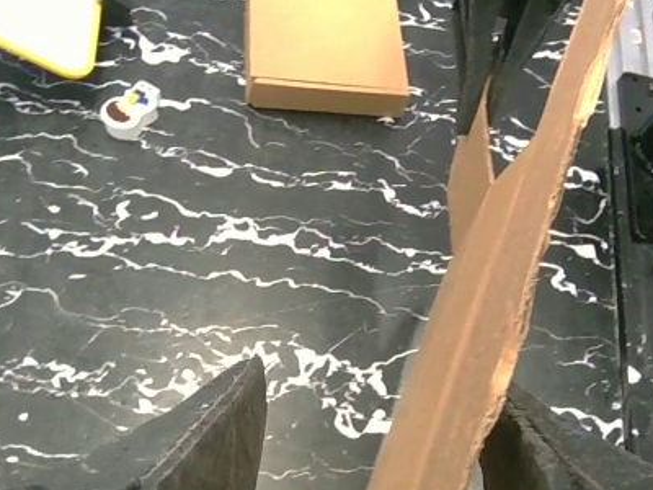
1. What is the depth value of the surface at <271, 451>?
~16.4 inches
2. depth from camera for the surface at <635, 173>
~22.6 inches
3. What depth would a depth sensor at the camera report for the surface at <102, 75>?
~21.8 inches
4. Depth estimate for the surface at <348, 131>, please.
~22.1 inches
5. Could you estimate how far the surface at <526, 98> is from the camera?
~24.0 inches
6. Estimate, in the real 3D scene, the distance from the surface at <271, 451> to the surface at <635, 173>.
~16.1 inches
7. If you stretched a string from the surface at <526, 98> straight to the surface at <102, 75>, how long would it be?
~14.9 inches
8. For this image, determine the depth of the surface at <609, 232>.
~21.4 inches
